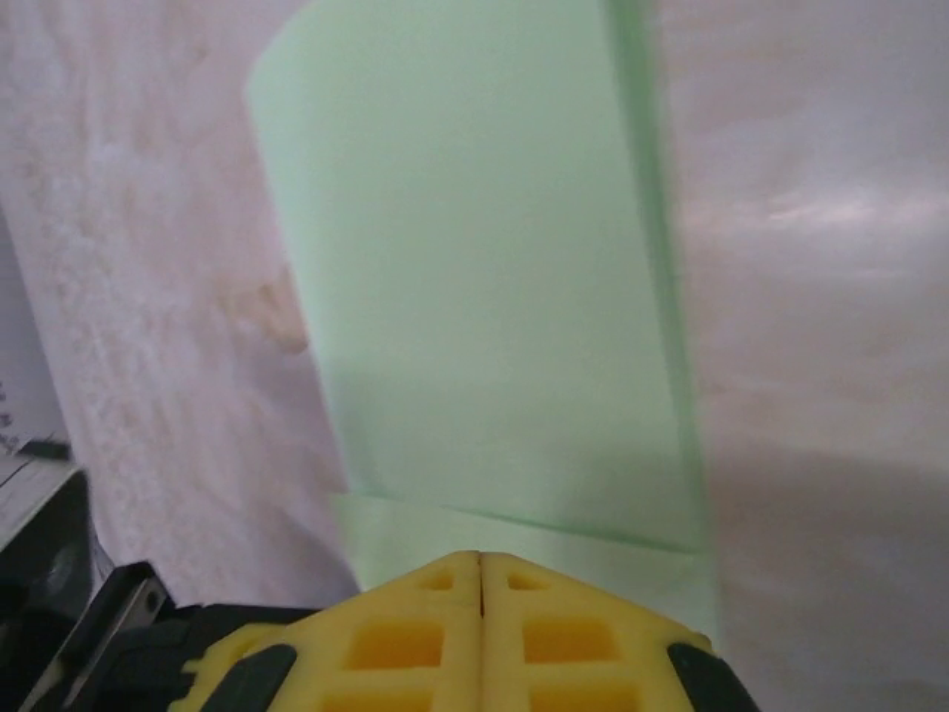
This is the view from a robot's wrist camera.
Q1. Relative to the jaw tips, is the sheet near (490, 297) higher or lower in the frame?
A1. Higher.

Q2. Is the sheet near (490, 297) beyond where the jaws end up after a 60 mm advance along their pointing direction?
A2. Nope.

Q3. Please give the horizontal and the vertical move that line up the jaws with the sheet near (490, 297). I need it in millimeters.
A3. Right: 2 mm; up: 37 mm.

